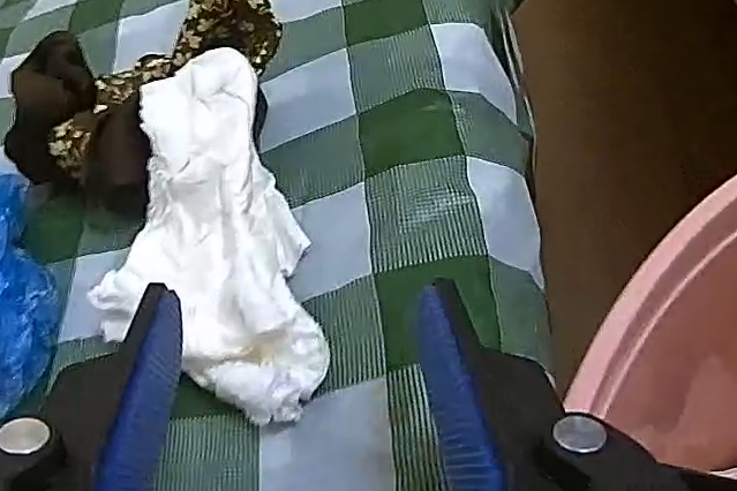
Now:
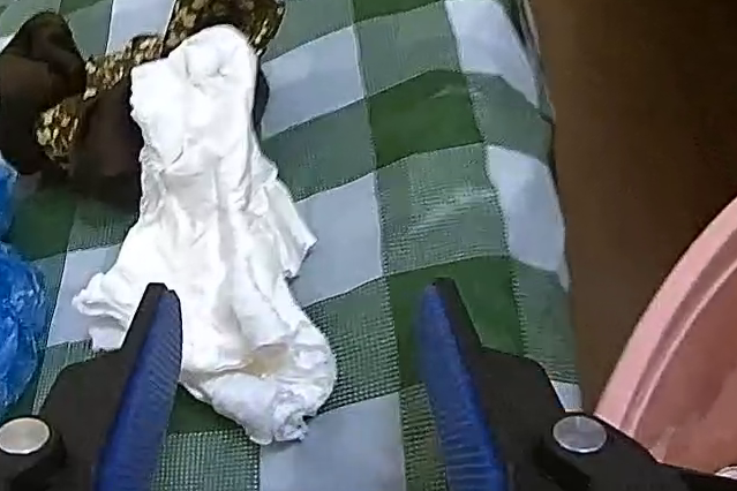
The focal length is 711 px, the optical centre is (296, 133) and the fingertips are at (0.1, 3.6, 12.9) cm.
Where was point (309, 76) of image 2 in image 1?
[305, 94]
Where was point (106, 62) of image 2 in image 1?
[115, 80]
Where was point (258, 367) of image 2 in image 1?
[258, 355]
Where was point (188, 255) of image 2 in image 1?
[193, 254]
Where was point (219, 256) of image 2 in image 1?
[222, 255]
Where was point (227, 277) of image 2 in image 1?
[230, 273]
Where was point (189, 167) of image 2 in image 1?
[195, 175]
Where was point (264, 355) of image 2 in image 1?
[264, 342]
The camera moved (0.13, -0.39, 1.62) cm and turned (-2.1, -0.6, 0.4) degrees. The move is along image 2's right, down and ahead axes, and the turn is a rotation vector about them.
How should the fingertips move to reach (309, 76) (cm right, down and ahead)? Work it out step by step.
In image 1: (305, 94)
Lens distortion: small
Without the rotation = (305, 94) rotated by (2.1, 0.6, -0.4) degrees = (312, 68)
Disparity in y = 68 - 76 = -8 px, too small to triangulate
Depth ≈ 20.5 cm
Right of the camera = (x - centre x) · depth / focal length = (309 - 296) · 20.5 / 711 = 0.4 cm
Down from the camera = (y - centre y) · depth / focal length = (76 - 133) · 20.5 / 711 = -1.6 cm
Offset = (right, down, depth) - fingertips = (0.4, -1.6, 20.5) - (0.1, 3.6, 12.9) = (0.3, -5.2, 7.6) cm
Is that point where the fingertips would close? no
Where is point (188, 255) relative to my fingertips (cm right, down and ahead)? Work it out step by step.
In image 1: (193, 254)
Lens distortion: small
Without the rotation = (193, 254) rotated by (2.1, 0.6, -0.4) degrees = (202, 228)
Disparity in y = 228 - 255 = -27 px
Pixels from centre = 228 - 133 = 95 px
Depth = (focal length · move down - pixels from centre · move ahead) / disparity = (711 · (-0.39) - 95 · 1.62) / (-27) = (-277.29 - 153.9) / (-27) = -431.19 / (-27) = 16.0 cm
Right of the camera = (x - centre x) · depth / focal length = (188 - 296) · 16.0 / 711 = -2.4 cm
Down from the camera = (y - centre y) · depth / focal length = (255 - 133) · 16.0 / 711 = 2.7 cm
Offset = (right, down, depth) - fingertips = (-2.4, 2.7, 16.0) - (0.1, 3.6, 12.9) = (-2.5, -0.9, 3.1) cm
Is that point where the fingertips would close? no
